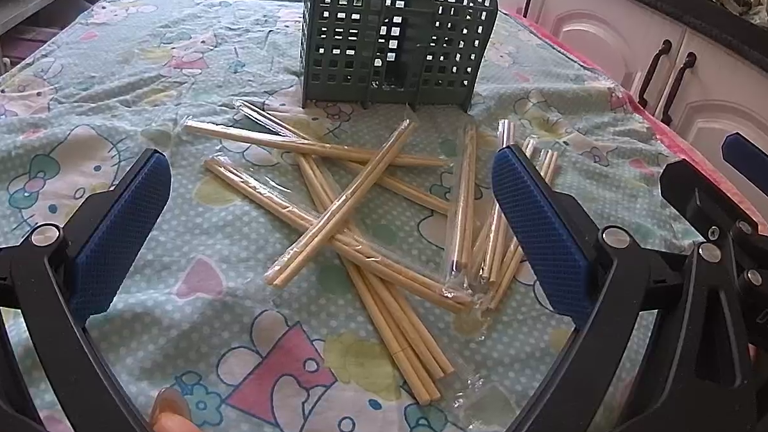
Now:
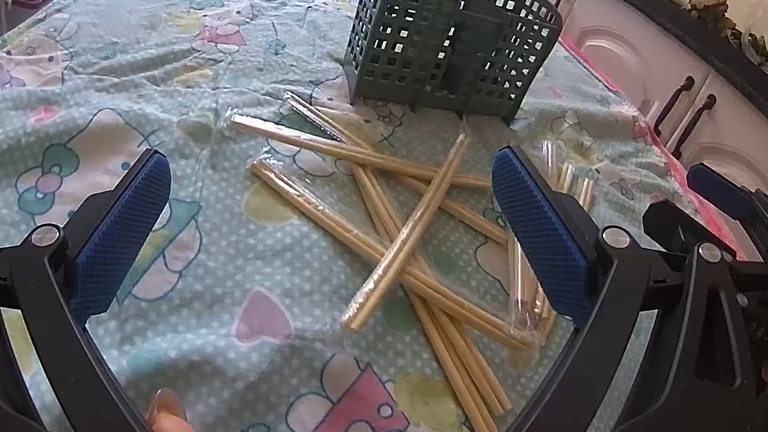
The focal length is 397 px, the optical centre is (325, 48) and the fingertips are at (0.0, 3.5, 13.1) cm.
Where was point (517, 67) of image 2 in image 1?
[461, 53]
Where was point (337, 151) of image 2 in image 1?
[280, 143]
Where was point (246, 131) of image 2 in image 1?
[201, 135]
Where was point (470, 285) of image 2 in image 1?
[411, 253]
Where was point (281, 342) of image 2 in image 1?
[213, 297]
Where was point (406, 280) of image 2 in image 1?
[338, 247]
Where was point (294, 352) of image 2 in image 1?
[226, 308]
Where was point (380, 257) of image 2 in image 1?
[310, 227]
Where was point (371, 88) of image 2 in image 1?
[320, 91]
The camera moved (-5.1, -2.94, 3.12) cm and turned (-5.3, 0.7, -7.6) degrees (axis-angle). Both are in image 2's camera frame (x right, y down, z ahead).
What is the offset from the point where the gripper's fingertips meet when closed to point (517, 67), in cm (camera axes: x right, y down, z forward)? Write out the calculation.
In image 1: (461, 53)
Lens distortion: too large to triangulate
Estimated depth ≈ 33.3 cm
Right of the camera ≈ 17.6 cm
Down from the camera ≈ 1.8 cm
From the fingertips = (right, down, depth) - fingertips = (17.6, 1.8, 33.3) - (0.0, 3.5, 13.1) = (17.6, -1.7, 20.2) cm
Is that point where the fingertips would close? no
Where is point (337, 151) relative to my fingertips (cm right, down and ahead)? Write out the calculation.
In image 1: (280, 143)
Lens distortion: small
With the camera's turn undone = (280, 143) rotated by (5.3, -0.7, 7.6) degrees = (266, 98)
Disparity in x = 266 - 337 = -71 px
Pixels from centre = 266 - 325 = -59 px
Depth = (focal length * move right - pixels from centre * move ahead) / disparity = (397 * (-5.1) - (-59) * 3.12) / (-71) = (-2024.7 - (-184.08)) / (-71) = -1840.62 / (-71) = 25.9 cm
Right of the camera ≈ 0.8 cm
Down from the camera ≈ 6.9 cm
From the fingertips = (right, down, depth) - fingertips = (0.8, 6.9, 25.9) - (0.0, 3.5, 13.1) = (0.8, 3.4, 12.8) cm
Is that point where the fingertips would close? no
